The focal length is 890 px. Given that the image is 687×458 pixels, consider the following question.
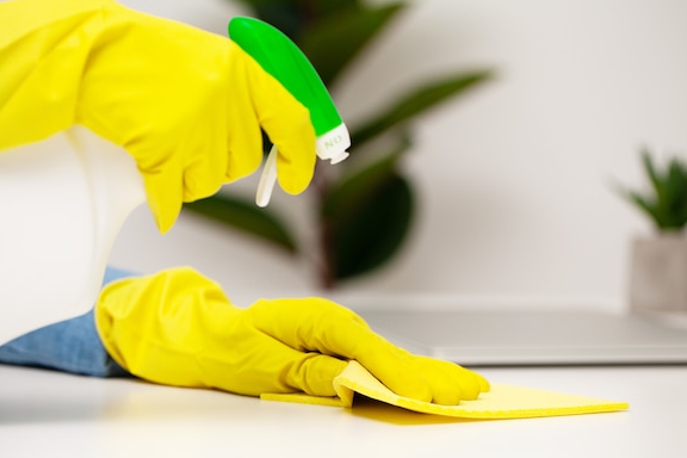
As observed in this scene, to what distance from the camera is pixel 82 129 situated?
0.54m

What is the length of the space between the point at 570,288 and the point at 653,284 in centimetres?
68

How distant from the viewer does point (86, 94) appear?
0.51 metres

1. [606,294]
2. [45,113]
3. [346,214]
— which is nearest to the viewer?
[45,113]

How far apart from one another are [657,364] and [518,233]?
1182 millimetres

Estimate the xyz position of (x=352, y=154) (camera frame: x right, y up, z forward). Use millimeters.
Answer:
(19, 162, 1935)

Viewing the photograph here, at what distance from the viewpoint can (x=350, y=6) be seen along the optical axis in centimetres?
183

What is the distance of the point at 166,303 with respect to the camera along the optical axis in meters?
0.74

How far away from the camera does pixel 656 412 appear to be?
664mm

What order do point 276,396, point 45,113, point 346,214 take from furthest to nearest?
point 346,214 → point 276,396 → point 45,113

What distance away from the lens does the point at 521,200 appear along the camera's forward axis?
2.10 meters

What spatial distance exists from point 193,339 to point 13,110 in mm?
266

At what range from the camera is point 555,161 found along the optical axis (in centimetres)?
212

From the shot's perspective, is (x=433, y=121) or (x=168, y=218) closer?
(x=168, y=218)

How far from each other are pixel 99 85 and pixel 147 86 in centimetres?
3

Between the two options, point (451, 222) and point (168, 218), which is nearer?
point (168, 218)

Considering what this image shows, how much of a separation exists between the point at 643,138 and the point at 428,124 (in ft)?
1.80

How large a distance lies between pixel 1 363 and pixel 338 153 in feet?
1.49

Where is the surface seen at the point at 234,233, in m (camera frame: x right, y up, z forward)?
(-0.24, -0.01, 1.94)

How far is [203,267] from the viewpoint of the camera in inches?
75.6

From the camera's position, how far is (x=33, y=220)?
0.52 m

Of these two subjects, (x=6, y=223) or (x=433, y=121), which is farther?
(x=433, y=121)

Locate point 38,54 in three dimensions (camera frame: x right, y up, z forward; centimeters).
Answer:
(-17, 10, 50)
